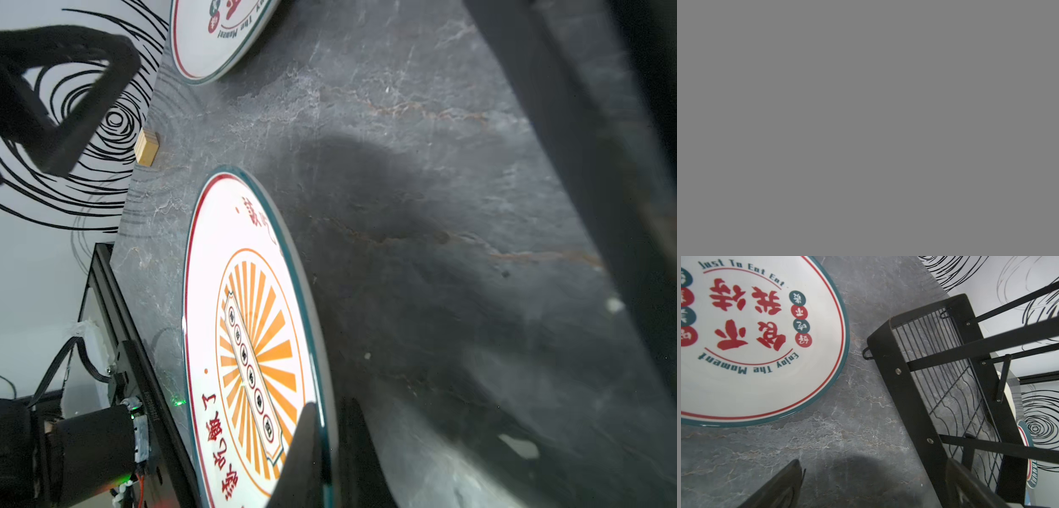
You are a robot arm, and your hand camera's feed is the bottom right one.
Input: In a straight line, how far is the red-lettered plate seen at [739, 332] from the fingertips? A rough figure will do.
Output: About 17 centimetres from the red-lettered plate seen at [739, 332].
